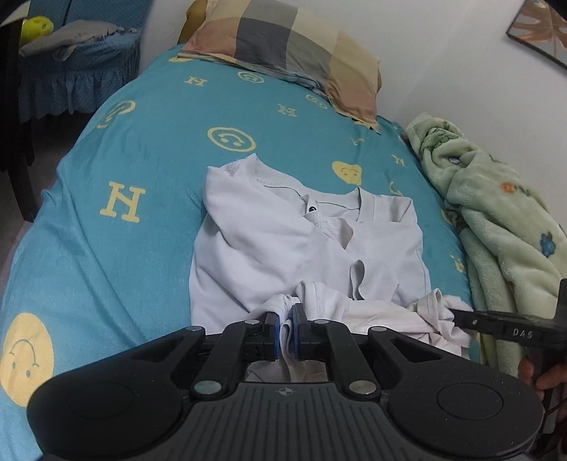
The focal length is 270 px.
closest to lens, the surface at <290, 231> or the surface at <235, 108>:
surface at <290, 231>
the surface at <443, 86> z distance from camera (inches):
35.5
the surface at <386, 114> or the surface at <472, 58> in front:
surface at <472, 58>
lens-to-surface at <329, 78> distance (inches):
28.6
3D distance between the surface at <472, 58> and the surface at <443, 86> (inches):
8.9
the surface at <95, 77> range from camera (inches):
18.5
